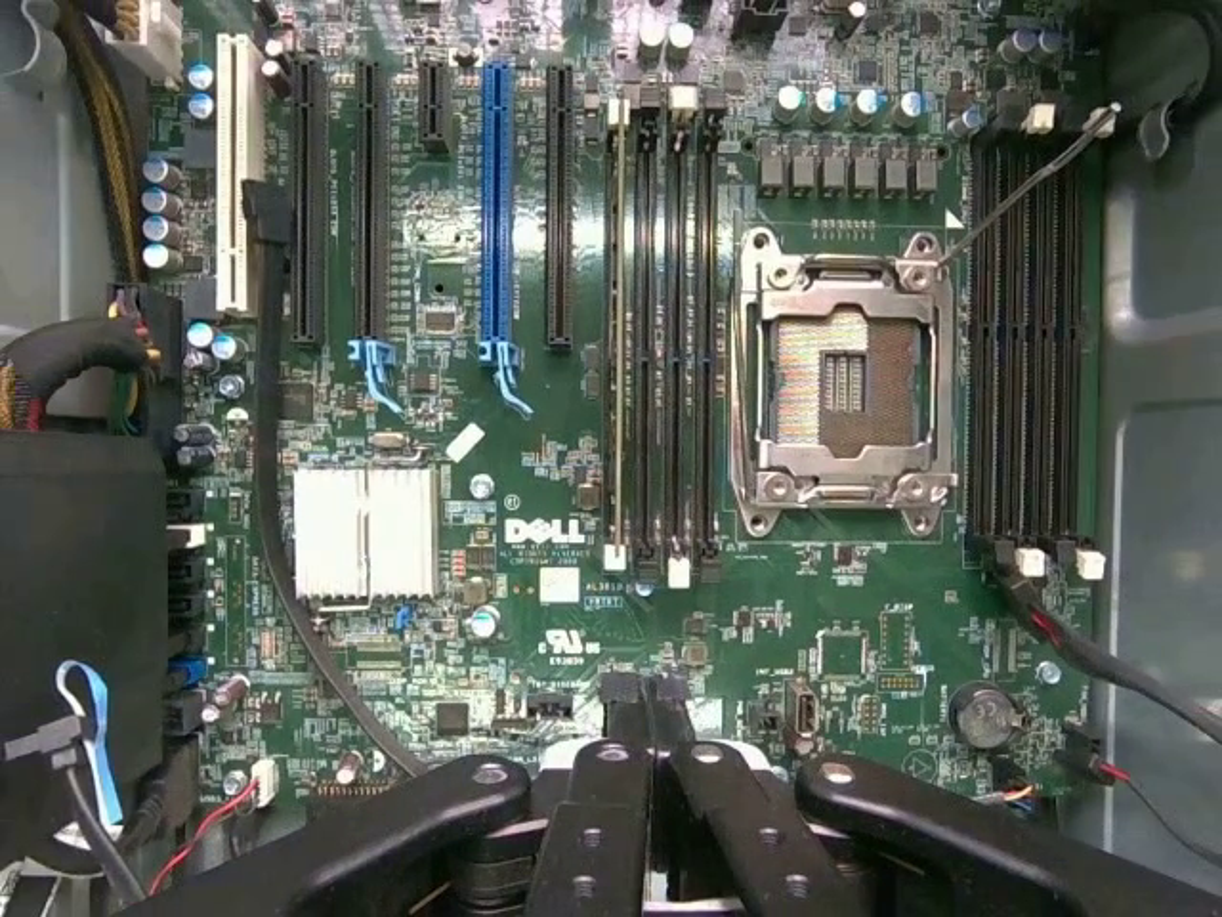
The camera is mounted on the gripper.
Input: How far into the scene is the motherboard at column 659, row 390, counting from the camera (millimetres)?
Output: 252
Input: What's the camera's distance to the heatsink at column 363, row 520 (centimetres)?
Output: 24.2
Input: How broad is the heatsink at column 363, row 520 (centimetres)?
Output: 4.5
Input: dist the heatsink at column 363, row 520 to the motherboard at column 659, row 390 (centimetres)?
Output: 10.5
